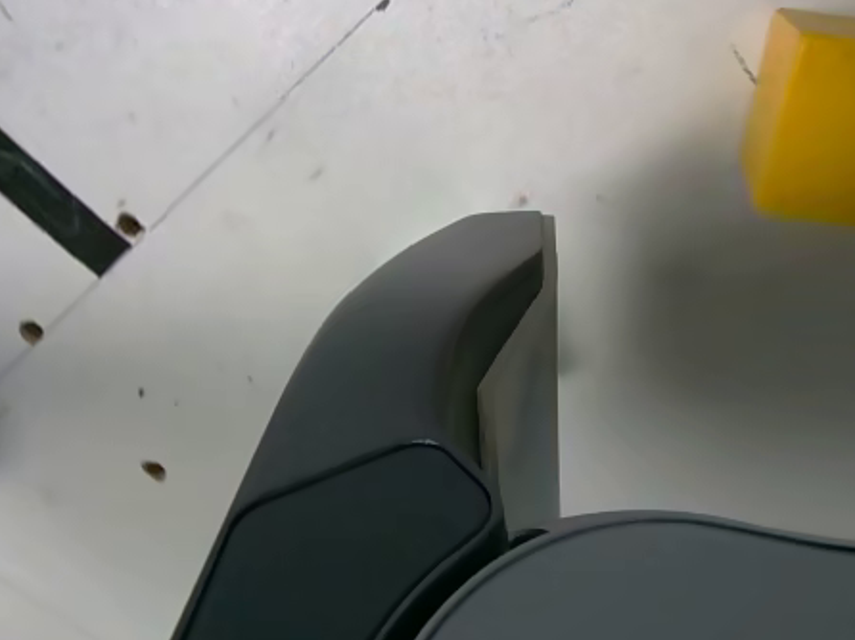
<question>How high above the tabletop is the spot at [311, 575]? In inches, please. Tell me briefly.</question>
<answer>The spot at [311, 575] is 6.3 inches above the tabletop.</answer>
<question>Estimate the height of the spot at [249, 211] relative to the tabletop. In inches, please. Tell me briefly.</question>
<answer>The spot at [249, 211] is 0.0 inches above the tabletop.</answer>
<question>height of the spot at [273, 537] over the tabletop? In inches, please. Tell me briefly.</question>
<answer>Relative to the tabletop, the height of the spot at [273, 537] is 6.2 inches.</answer>
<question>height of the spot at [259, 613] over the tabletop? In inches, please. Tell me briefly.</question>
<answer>Measured up from the tabletop, the spot at [259, 613] is at 6.5 inches.</answer>
